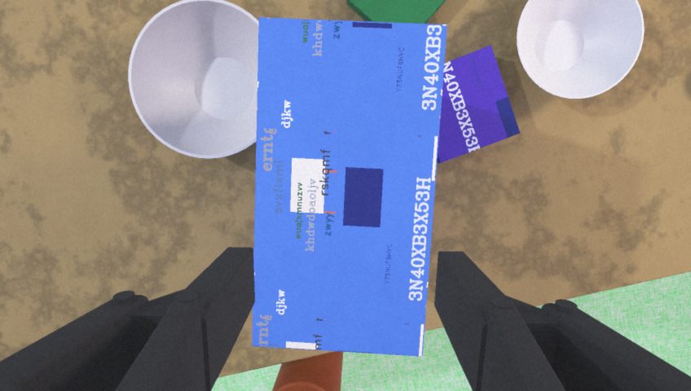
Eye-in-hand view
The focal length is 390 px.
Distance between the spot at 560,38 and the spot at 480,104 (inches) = 5
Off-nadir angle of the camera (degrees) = 7
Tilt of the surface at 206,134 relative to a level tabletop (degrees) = 45
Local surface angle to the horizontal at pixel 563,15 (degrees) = 44
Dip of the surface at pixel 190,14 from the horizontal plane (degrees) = 65
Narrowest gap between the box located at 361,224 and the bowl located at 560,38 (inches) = 5
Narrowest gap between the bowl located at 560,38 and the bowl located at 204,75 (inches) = 9
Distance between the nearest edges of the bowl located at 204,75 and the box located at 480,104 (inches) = 5
